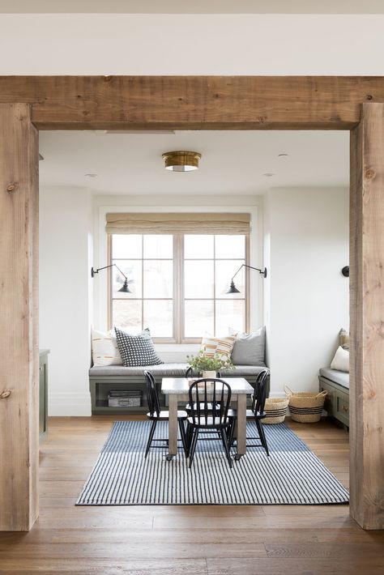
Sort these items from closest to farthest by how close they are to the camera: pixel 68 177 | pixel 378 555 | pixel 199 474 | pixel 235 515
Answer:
1. pixel 378 555
2. pixel 235 515
3. pixel 199 474
4. pixel 68 177

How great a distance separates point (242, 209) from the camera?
7.79 meters

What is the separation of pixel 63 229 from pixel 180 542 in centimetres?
461

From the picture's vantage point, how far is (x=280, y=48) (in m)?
3.57

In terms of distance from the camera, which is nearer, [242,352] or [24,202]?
[24,202]

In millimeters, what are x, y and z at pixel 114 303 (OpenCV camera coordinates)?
(-1015, 207, 7883)

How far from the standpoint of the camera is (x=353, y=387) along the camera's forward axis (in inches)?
146

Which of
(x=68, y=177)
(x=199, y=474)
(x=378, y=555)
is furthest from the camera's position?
(x=68, y=177)

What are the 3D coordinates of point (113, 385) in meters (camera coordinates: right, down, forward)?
(-0.95, 1.19, 7.27)

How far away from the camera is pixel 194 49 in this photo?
140 inches

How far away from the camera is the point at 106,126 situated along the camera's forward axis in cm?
365

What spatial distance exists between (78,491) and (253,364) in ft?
11.1

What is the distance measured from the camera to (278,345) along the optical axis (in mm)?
7191

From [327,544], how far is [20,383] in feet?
6.47

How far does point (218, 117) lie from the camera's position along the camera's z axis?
3.58 m

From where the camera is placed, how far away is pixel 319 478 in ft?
15.2

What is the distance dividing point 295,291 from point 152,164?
7.85ft

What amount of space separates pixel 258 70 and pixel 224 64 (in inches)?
8.1

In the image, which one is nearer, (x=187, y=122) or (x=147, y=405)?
(x=187, y=122)

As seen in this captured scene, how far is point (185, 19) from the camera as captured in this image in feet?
11.7

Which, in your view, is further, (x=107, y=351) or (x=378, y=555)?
(x=107, y=351)

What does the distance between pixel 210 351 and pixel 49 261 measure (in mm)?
2228

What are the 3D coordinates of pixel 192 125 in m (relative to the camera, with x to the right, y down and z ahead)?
(0.00, -0.99, 3.67)
